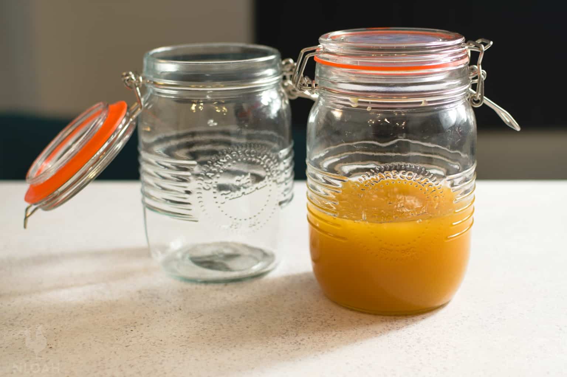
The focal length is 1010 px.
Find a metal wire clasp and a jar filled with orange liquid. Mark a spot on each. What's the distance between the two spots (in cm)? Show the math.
Metal wire clasp: at (479, 82), depth ≈ 62.7 cm
Jar filled with orange liquid: at (393, 164), depth ≈ 62.9 cm
Gap in the image plane ≈ 7.4 cm
Depth gap = 62.9 − 62.7 = 0.2 cm
Straight-line distance = √(gap in the image plane² + depth gap²) = √(7.4² + 0.2²) = 7.4 cm
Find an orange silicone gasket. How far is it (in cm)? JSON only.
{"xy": [392, 67], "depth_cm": 60.1}
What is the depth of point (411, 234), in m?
0.619
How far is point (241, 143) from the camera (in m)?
0.698
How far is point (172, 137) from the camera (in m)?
0.700
